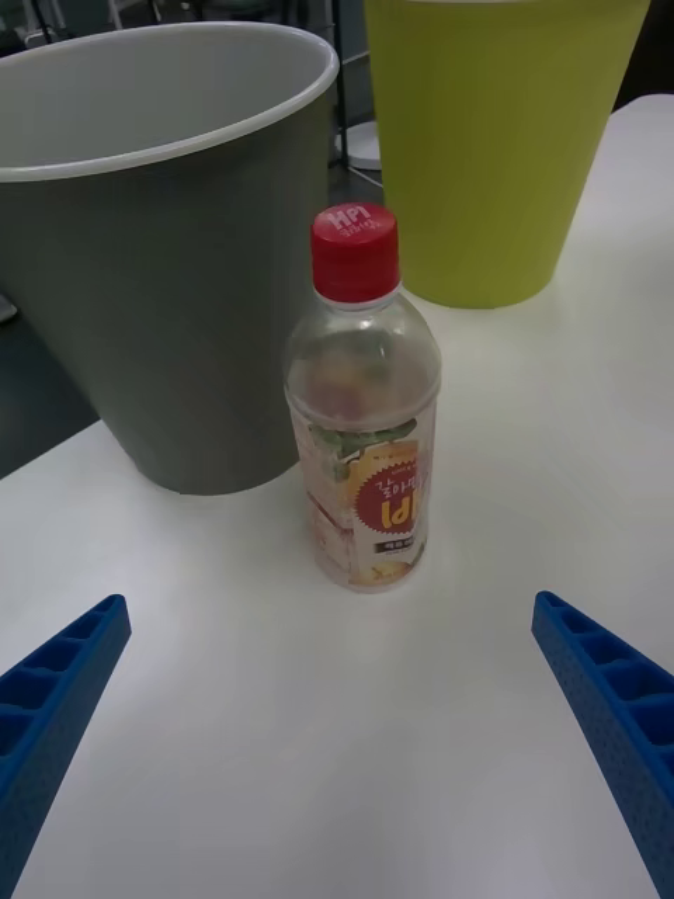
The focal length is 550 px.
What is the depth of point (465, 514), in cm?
35.3
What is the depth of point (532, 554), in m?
0.330
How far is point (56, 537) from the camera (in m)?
0.369
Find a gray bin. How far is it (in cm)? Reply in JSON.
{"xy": [162, 222], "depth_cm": 22.0}
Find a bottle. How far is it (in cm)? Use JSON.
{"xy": [361, 388], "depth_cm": 20.9}
